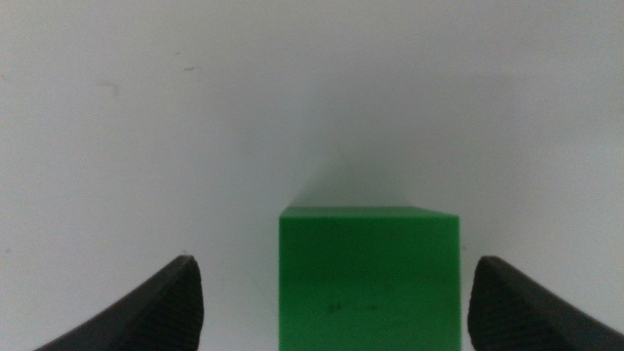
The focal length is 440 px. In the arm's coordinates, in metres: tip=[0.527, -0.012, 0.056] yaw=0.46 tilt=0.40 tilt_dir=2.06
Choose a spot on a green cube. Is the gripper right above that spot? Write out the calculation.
Green cube: pixel (370, 278)
Going straight down, the gripper lands at: (336, 291)
Gap right in the picture ≈ 0.009 m
Gap up in the picture ≈ 0.003 m
Picture right, in the arm's axes = (cos(yaw), sin(yaw)) = (cos(0.46), sin(0.46)) = (0.896, 0.444)
Picture up, in the arm's axes = (-sin(yaw), cos(yaw)) = (-0.444, 0.896)
Move = gap right × picture right + gap up × picture up = 0.009 × (0.896, 0.444) + 0.003 × (-0.444, 0.896) = (0.007, 0.007) m
Target = tip + move = (0.527, -0.012) + (0.007, 0.007) = (0.534, -0.005) m
Distance to move = √(0.007² + 0.007²) = 0.010 m
Lined up (within 0.02 m)? 0.010 < 0.02, so yes
